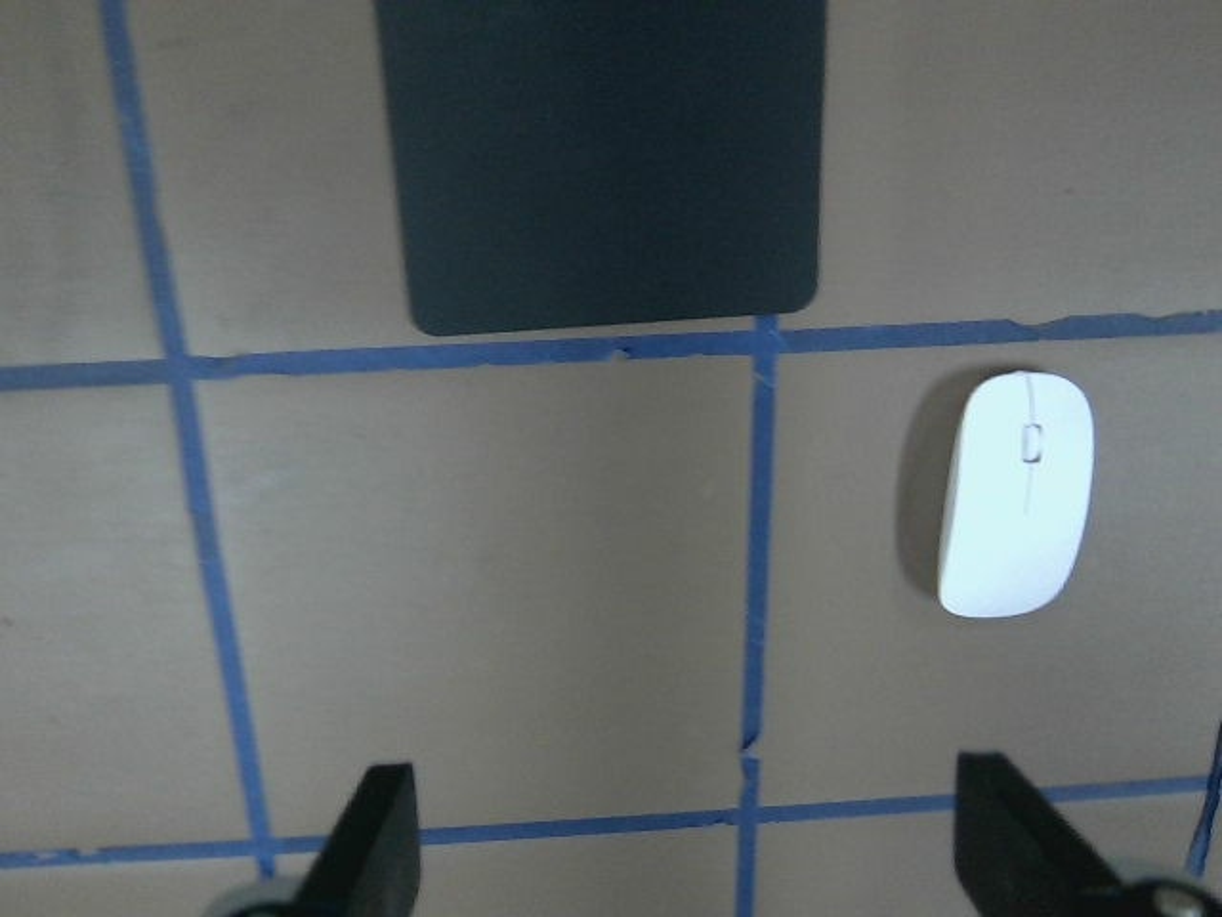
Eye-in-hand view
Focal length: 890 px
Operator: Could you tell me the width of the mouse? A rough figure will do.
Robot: 6 cm
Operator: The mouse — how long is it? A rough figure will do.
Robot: 11 cm
